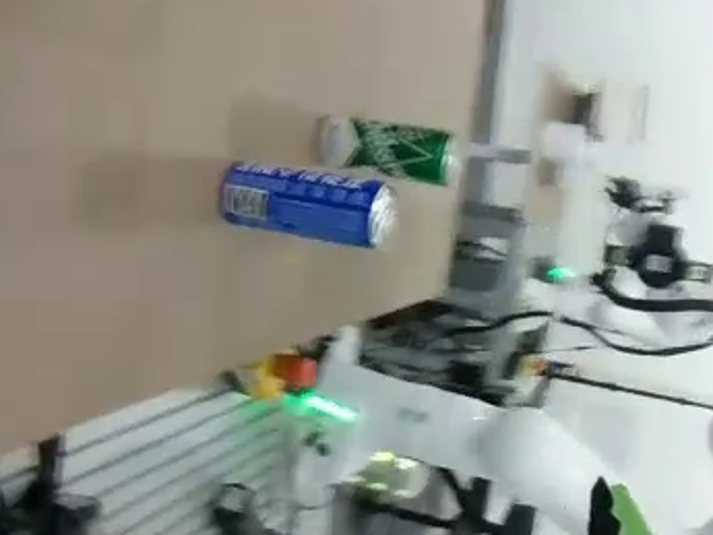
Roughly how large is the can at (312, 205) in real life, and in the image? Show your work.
Real span ≈ 13.6 cm
Edges: (222, 193), (394, 216)
Span in pixels = √((394 − 222)² + (216 − 193)²) = 174 px
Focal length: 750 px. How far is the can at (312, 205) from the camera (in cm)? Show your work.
Depth = focal length × real span / span in pixels = 750 × 13.6 / 174 = 58.6 cm
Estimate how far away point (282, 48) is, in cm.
60.7
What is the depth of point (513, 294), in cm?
258.8
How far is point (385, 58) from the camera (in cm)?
80.6
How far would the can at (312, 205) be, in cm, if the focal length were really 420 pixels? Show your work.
Depth = focal length × real span / span in pixels = 420 × 13.6 / 174 = 32.8 cm
